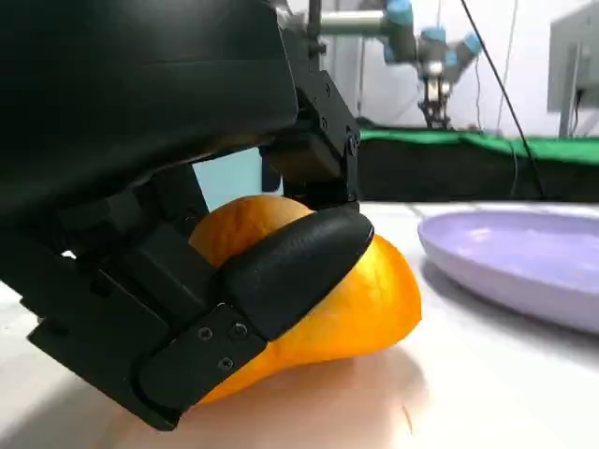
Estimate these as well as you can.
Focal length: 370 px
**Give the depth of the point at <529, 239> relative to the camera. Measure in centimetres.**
about 30.3 centimetres

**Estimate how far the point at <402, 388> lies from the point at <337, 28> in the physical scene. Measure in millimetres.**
about 1311 millimetres

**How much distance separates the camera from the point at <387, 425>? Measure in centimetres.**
about 12.2 centimetres

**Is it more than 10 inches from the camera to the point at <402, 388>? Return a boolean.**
false

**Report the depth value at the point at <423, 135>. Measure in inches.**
about 31.2 inches

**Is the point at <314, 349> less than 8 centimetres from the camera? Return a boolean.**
false

